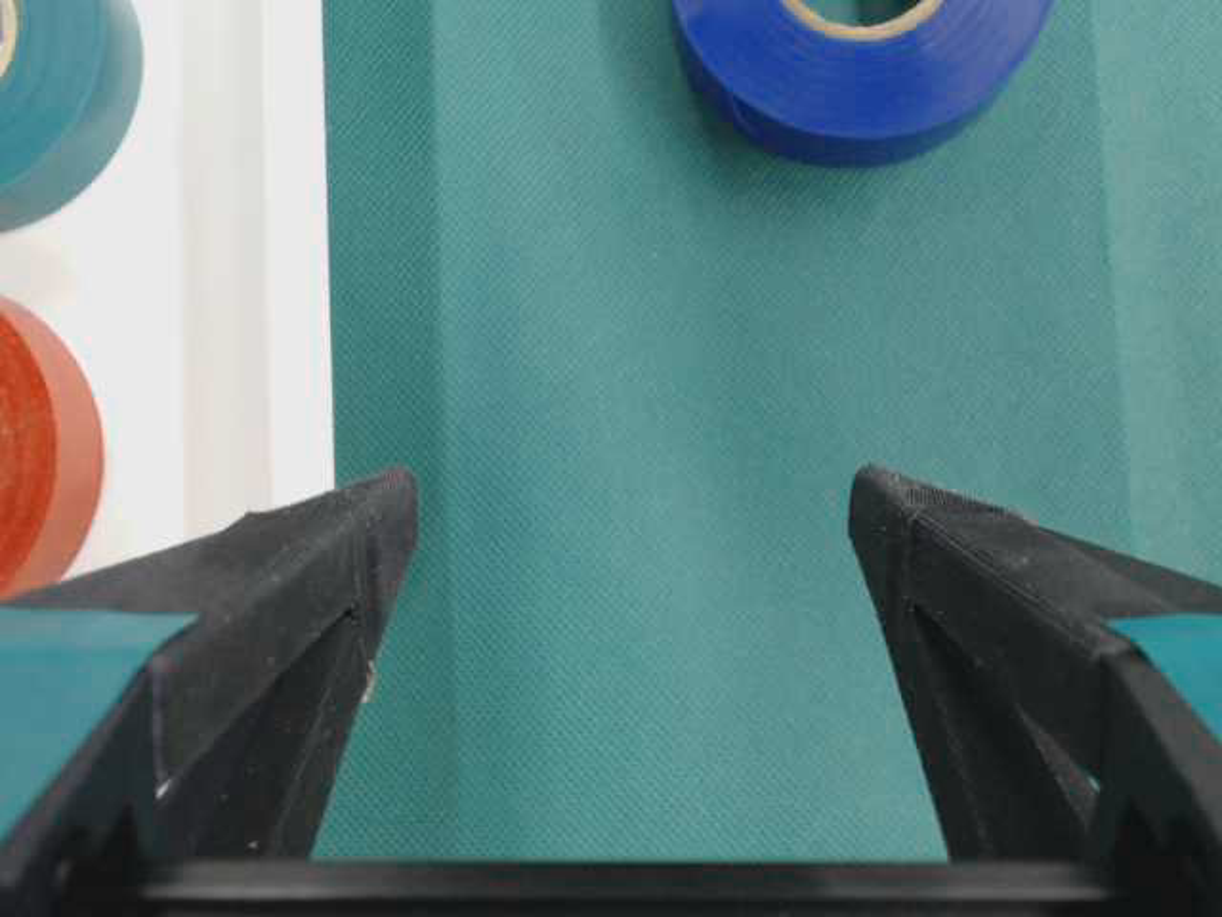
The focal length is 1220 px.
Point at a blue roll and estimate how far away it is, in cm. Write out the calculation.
Pixel: (816, 90)
Edges: (694, 83), (1005, 83)
Size in pixels = 1005 − 694 = 311 px
True size ≈ 5.8 cm
Distance from the camera = focal length × true size / size in pixels = 1220 × 5.8 / 311 = 22.8 cm
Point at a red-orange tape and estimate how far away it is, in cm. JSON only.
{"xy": [48, 411], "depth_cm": 21.4}
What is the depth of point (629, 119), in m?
0.244
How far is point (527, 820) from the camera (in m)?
0.227
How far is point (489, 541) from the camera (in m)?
0.234
